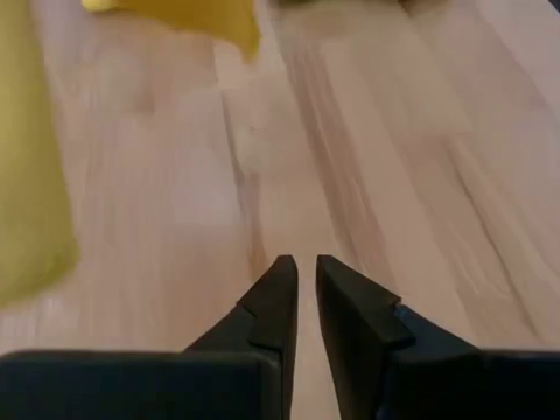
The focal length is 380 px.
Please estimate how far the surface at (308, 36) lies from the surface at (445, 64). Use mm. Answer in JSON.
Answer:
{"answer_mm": 95}
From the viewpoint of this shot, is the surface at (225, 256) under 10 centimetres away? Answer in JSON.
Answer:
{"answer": false}
